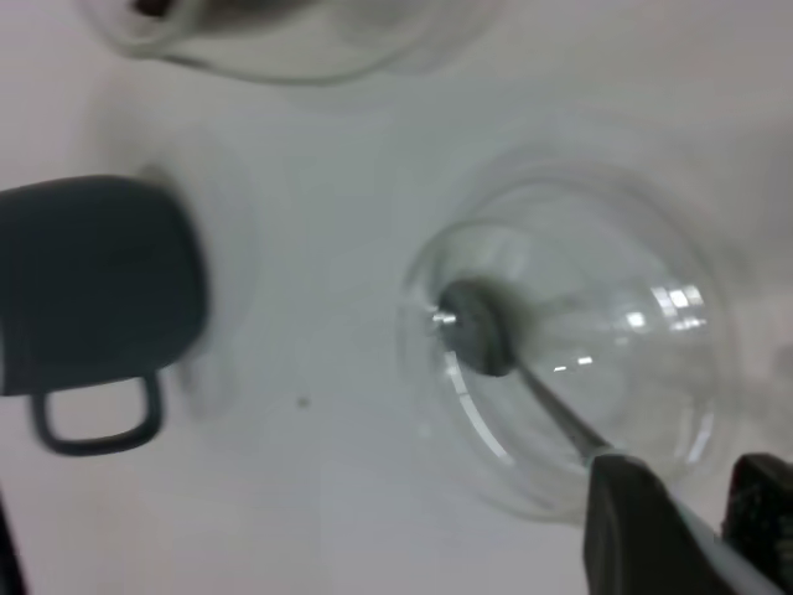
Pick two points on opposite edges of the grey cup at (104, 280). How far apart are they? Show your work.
Physical size ~ 12.6 cm
Edges: (104, 176), (104, 454)
Size in the image = 454 - 176 = 278 px
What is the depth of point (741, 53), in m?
0.146
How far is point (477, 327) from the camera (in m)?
0.210
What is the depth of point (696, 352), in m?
0.166
